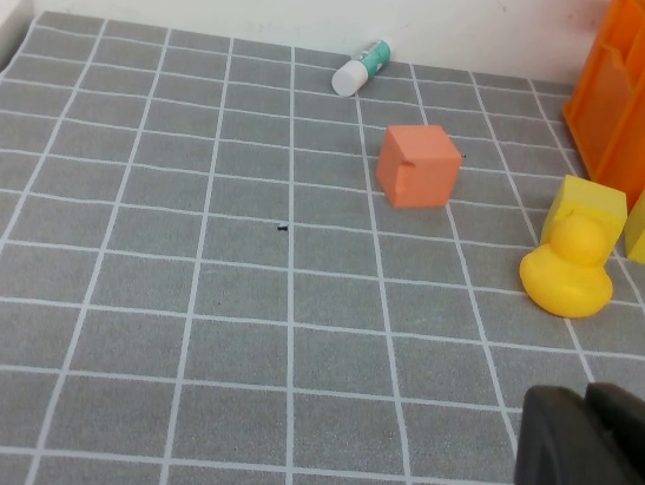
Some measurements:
Of the two, the grey gridded tabletop at (162, 318) and the surface at (125, 136), the farther is the surface at (125, 136).
Of the pair the yellow rubber duck at (570, 273) and the surface at (224, 71), the one farther out is the surface at (224, 71).
The camera sees the surface at (177, 241) at a depth of 392 mm.
The camera is separated from the surface at (276, 64) by 570 mm.
From the look of it, the surface at (581, 323) is 391 mm from the camera.
The surface at (145, 210) sits 408 mm from the camera.
The direct distance between the yellow rubber duck at (570, 273) and the grey gridded tabletop at (162, 318) works out to 214 mm.
